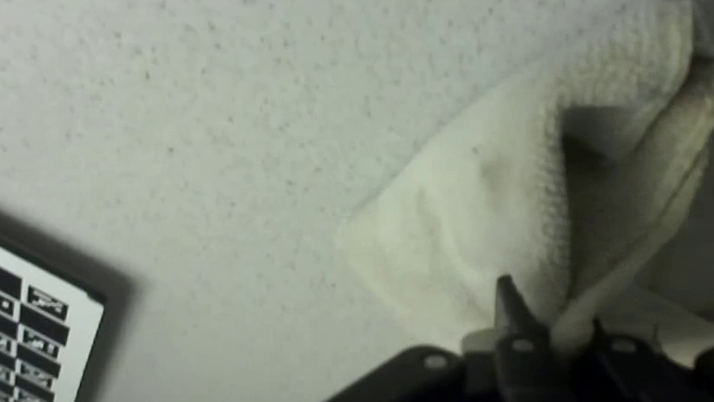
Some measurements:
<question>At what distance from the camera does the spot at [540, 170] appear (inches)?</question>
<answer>roughly 5.7 in</answer>
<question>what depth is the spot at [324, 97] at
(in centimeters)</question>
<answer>roughly 22.7 cm</answer>
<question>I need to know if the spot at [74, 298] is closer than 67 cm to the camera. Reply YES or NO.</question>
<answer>YES</answer>
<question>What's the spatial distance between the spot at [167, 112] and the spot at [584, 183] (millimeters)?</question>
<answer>roughly 169 mm</answer>
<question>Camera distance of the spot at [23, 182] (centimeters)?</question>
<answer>roughly 32.5 cm</answer>
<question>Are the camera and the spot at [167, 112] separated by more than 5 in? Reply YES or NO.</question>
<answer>YES</answer>
